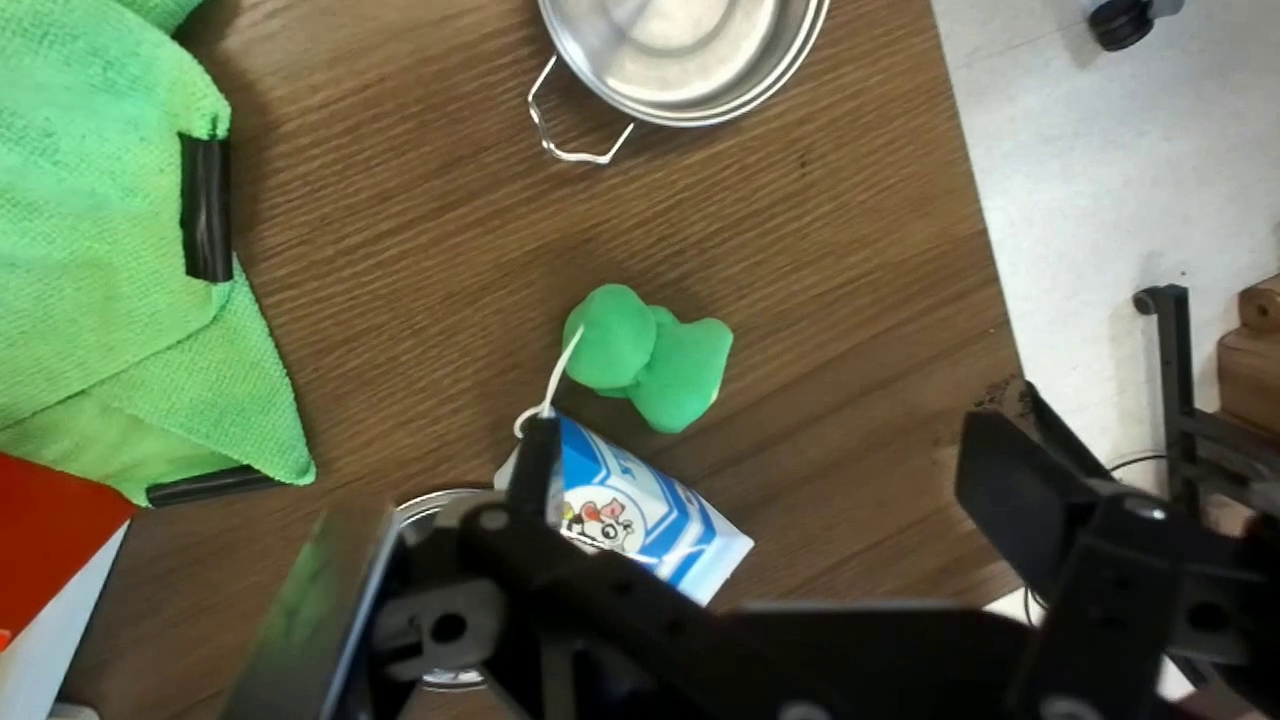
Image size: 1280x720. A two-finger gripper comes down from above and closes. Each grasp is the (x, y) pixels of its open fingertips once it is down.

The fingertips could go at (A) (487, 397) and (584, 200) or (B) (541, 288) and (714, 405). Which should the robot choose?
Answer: B

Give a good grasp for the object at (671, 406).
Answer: [[600, 431], [680, 270]]

